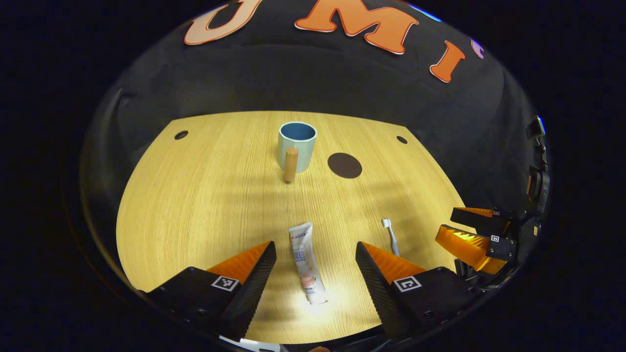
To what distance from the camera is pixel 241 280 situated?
0.240 ft

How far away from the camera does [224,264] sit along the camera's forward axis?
8.9 centimetres

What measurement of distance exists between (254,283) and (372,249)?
0.103 meters

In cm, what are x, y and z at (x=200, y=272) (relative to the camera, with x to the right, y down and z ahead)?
(-7.4, 6.9, 6.4)

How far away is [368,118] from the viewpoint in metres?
0.567

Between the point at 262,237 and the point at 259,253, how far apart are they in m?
0.125

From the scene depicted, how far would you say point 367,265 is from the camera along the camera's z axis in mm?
104

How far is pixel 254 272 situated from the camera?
8.7 centimetres

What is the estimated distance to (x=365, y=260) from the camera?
0.362ft

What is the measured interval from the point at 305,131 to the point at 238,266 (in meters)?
0.290

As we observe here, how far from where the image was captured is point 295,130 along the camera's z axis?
0.310 m

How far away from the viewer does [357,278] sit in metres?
0.206

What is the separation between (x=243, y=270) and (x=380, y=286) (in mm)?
95

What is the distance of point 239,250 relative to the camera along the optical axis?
0.682 feet

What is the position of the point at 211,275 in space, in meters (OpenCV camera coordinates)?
(-0.065, 0.069, 0.066)

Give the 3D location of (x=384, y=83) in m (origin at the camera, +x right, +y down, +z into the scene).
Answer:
(0.250, -0.384, 0.406)

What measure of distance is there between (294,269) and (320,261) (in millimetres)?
44
